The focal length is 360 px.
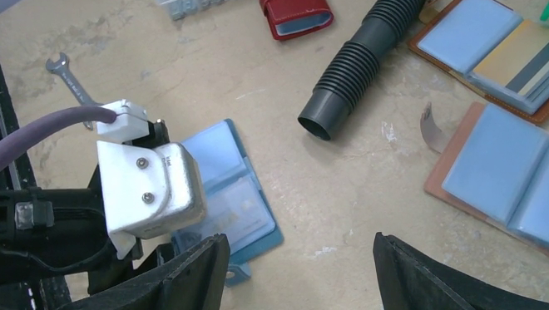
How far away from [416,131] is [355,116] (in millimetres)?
64

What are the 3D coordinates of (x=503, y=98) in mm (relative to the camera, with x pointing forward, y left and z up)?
(325, -218, 54)

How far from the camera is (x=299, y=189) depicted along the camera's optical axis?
14.02 inches

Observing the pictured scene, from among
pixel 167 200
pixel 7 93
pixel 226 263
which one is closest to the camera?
pixel 226 263

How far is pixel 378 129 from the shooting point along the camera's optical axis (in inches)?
14.15

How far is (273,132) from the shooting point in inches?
15.55

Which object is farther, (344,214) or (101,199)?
(344,214)

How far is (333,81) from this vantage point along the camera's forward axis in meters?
0.348

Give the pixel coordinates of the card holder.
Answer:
(234, 188)

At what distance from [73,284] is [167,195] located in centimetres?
27.4

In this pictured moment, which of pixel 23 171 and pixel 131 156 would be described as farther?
pixel 23 171

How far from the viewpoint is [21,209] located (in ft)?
0.710

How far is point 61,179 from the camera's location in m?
0.455

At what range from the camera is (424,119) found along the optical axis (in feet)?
1.033

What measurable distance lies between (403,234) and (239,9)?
0.366m

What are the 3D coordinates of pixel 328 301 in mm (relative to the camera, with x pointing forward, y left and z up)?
(302, -46, -125)

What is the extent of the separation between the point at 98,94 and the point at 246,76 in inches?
8.32

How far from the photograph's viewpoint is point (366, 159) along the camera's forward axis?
34.9 cm
